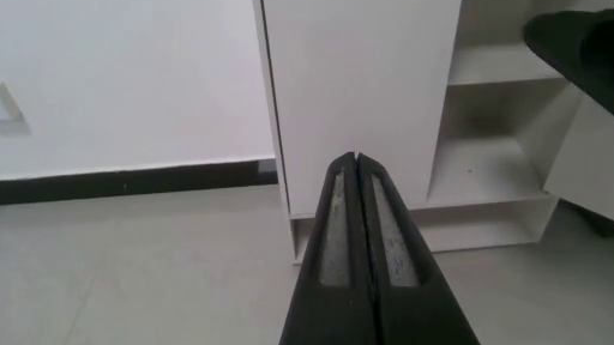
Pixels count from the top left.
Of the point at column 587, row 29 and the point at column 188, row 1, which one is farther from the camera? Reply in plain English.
My answer is the point at column 188, row 1.
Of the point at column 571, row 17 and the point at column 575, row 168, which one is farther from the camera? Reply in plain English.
My answer is the point at column 575, row 168.
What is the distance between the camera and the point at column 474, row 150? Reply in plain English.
It's 26.1 inches away.
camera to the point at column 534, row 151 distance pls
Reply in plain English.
That's 24.0 inches.
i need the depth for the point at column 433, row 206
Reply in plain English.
It's 23.0 inches away.
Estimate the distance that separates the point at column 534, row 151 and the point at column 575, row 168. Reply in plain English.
About 3.5 inches, straight-line.
